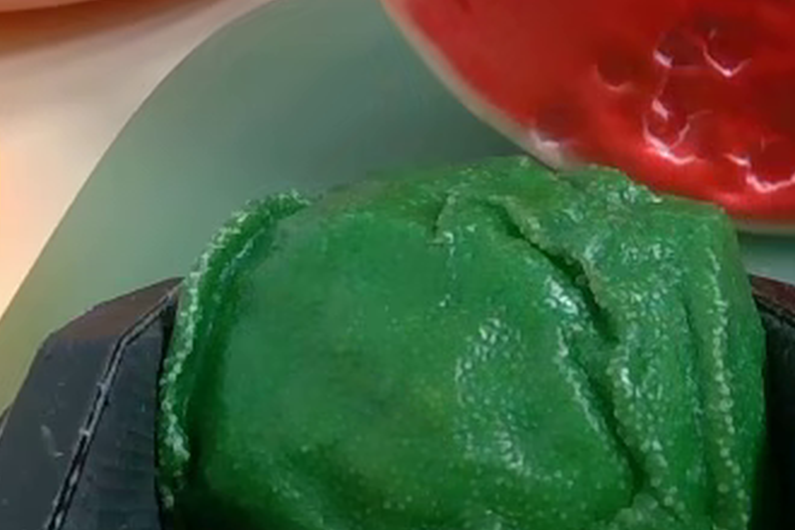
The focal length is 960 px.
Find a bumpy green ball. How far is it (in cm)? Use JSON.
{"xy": [466, 446], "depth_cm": 7.2}
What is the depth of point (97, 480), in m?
0.069
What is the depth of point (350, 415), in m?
0.075
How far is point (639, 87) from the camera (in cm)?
14.6
